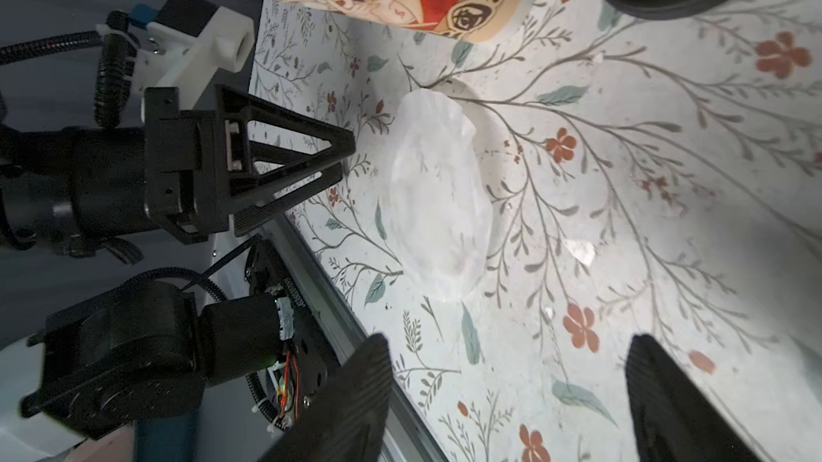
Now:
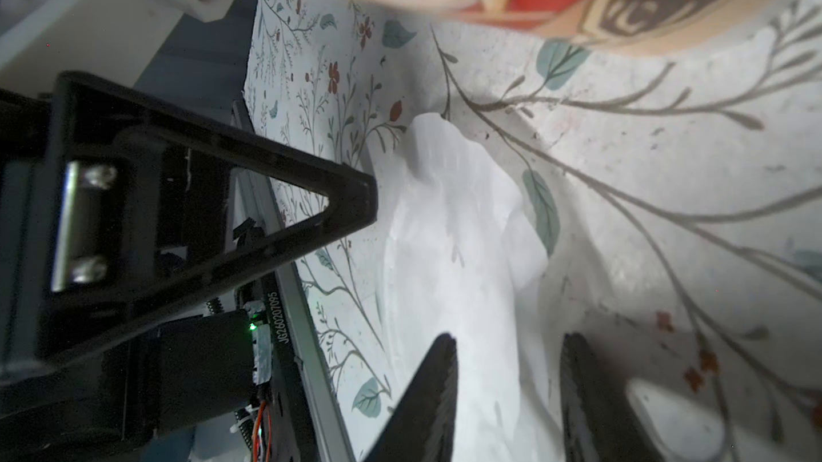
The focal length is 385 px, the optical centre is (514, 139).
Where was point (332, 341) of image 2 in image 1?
[345, 274]
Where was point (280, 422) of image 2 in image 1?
[306, 357]
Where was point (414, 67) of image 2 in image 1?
[389, 78]
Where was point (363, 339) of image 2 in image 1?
[369, 255]
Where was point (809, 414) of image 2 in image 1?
[546, 149]
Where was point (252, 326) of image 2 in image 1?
[275, 299]
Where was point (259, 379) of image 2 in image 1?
[284, 336]
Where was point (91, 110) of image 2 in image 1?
[234, 100]
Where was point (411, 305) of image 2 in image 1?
[399, 212]
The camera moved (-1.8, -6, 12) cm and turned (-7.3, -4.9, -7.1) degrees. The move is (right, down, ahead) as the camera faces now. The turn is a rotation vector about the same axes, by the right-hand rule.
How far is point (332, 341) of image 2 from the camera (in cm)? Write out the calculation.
In image 1: (345, 274)
Lens distortion: small, but non-square pixels can throw off triangulation
Depth by eye ≈ 21.3 cm
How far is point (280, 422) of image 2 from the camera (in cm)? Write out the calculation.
In image 1: (306, 357)
Lens distortion: small, but non-square pixels can throw off triangulation
Depth by eye ≈ 23.9 cm
